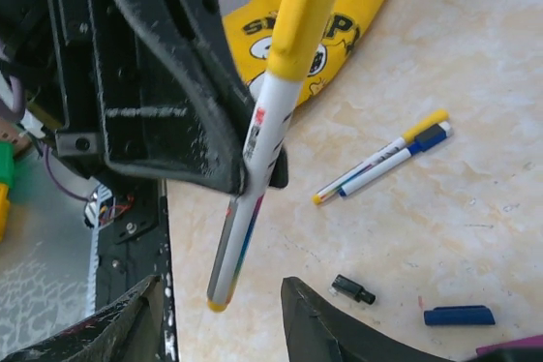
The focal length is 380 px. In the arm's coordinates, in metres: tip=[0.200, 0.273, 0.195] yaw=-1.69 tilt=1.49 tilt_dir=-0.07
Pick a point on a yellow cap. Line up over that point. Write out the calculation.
Yellow cap: at (303, 15)
Where the gripper would land: (223, 283)
Gap right in the picture: about 0.062 m
Gap up in the picture: about 0.015 m
Picture right, in the arm's axes = (cos(yaw), sin(yaw)) = (cos(-1.69), sin(-1.69)) = (-0.119, -0.993)
Picture up, in the arm's axes = (-sin(yaw), cos(yaw)) = (0.993, -0.119)
Move = gap right * picture right + gap up * picture up = 0.062 * (-0.119, -0.993) + 0.015 * (0.993, -0.119) = (0.008, -0.063) m
New position = tip + move = (0.200, 0.273) + (0.008, -0.063) = (0.208, 0.210) m
Distance to move = sqrt(0.008^2 + (-0.063)^2) = 0.064 m
Lined up to begin with (within 0.02 m)? 0.064 >= 0.02, so no
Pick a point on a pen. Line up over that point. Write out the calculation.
Pen: at (440, 114)
Where the gripper would land: (223, 283)
Gap right in the picture: about 0.128 m
Gap up in the picture: about 0.211 m
Picture right, in the arm's axes = (cos(yaw), sin(yaw)) = (cos(-1.69), sin(-1.69)) = (-0.119, -0.993)
Picture up, in the arm's axes = (-sin(yaw), cos(yaw)) = (0.993, -0.119)
Move = gap right * picture right + gap up * picture up = 0.128 * (-0.119, -0.993) + 0.211 * (0.993, -0.119) = (0.194, -0.152) m
New position = tip + move = (0.200, 0.273) + (0.194, -0.152) = (0.394, 0.121) m
Distance to move = sqrt(0.194^2 + (-0.152)^2) = 0.246 m
Lined up to begin with (within 0.02 m)? 0.246 >= 0.02, so no
